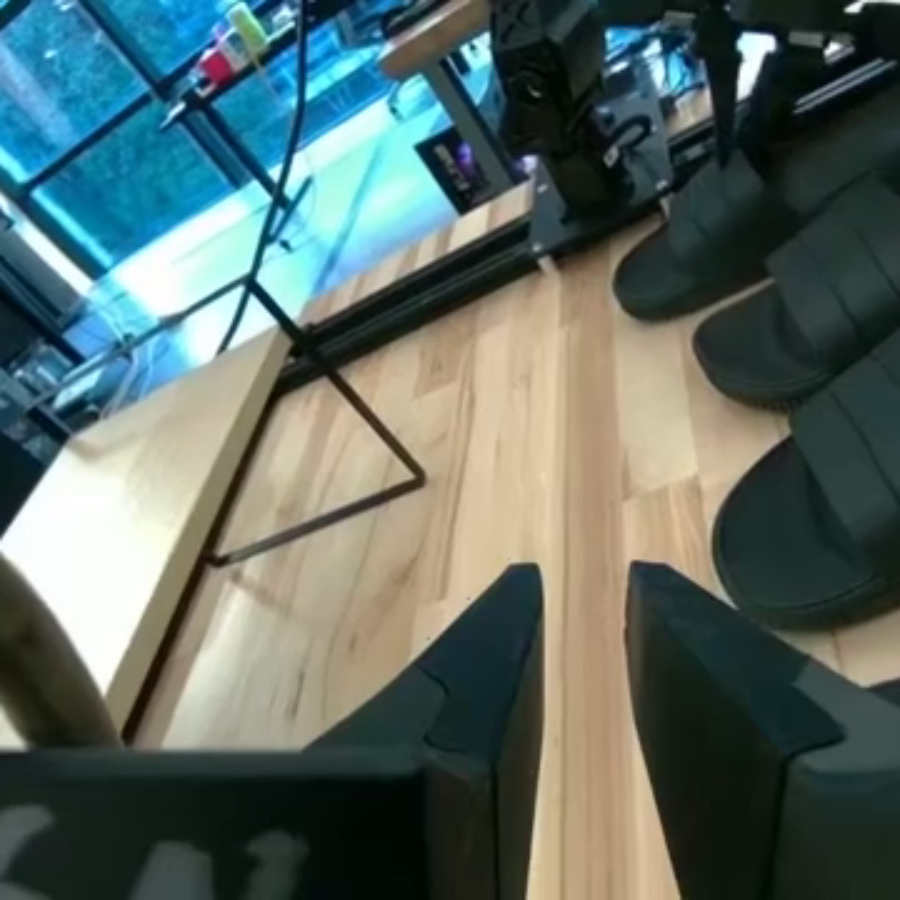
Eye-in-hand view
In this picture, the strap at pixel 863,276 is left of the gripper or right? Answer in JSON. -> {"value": "right"}
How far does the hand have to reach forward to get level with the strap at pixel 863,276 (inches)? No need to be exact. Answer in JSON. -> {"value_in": 11}
